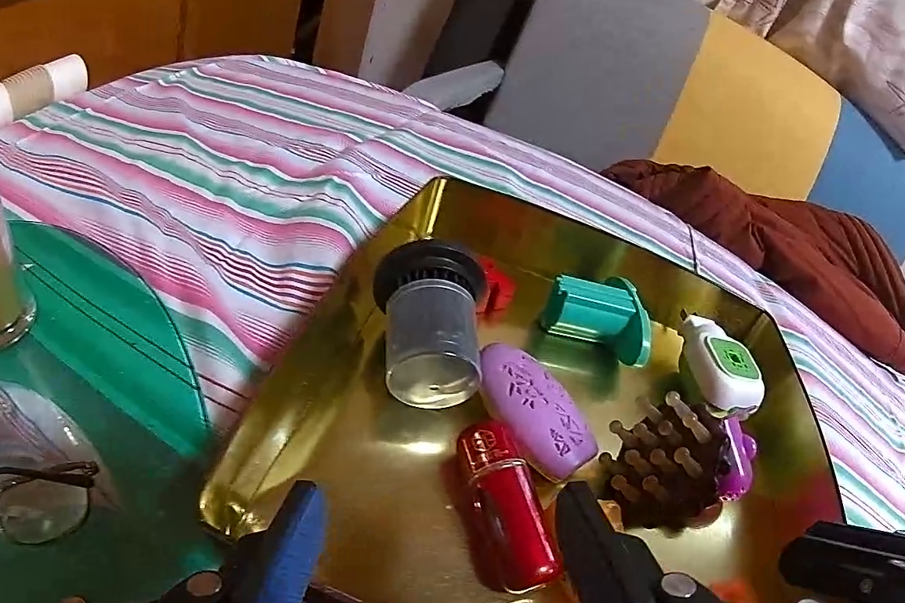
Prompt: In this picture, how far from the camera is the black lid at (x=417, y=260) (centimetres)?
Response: About 22.3 centimetres

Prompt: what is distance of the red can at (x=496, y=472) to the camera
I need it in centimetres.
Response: About 18.5 centimetres

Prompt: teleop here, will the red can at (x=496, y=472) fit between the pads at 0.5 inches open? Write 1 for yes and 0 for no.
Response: 0

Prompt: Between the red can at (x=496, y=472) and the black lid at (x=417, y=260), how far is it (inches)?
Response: About 4.1 inches

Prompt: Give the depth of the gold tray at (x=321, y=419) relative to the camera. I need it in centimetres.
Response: About 21.0 centimetres

